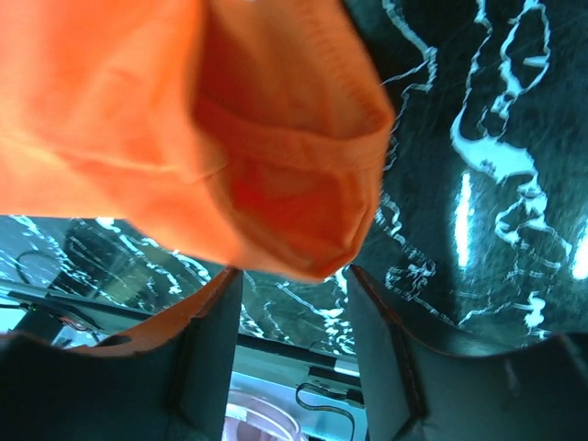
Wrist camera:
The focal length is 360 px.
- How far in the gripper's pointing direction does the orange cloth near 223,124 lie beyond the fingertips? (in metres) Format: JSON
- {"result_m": 0.038}
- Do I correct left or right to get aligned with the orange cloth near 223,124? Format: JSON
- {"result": "left"}
